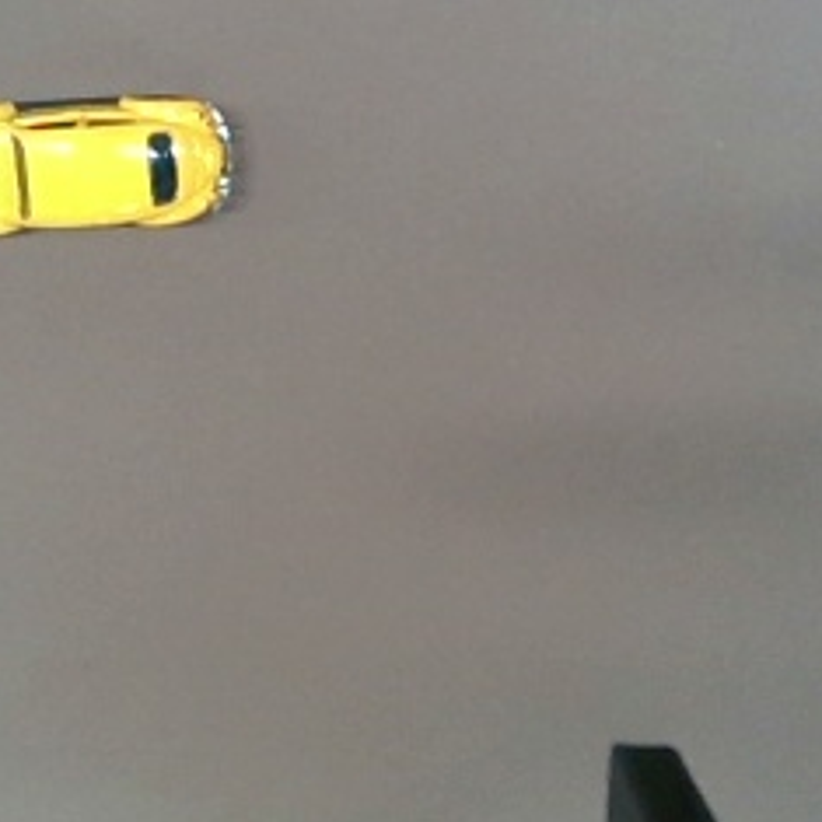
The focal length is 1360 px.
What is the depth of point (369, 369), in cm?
52.3
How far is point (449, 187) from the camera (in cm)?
50.6
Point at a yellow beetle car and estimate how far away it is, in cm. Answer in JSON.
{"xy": [106, 162], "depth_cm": 46.8}
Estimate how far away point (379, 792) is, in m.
0.568
